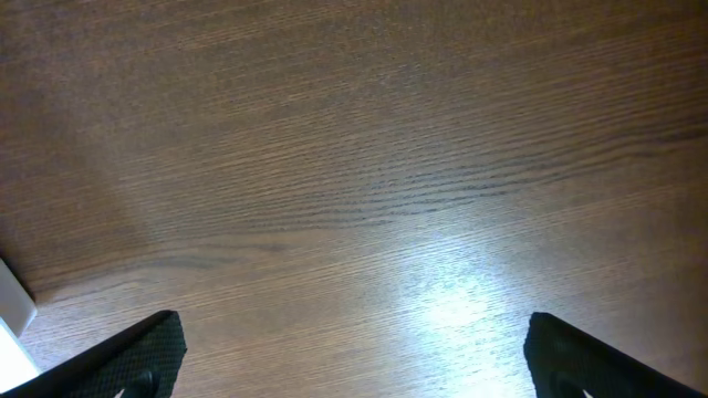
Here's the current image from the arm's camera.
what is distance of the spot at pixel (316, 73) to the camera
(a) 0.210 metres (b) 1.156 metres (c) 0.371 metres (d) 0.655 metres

a

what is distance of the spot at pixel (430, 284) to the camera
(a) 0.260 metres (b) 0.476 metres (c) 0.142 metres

a

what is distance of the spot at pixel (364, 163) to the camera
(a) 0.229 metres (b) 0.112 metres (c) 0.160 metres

a

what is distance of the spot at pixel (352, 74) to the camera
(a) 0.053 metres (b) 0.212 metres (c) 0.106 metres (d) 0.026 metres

b

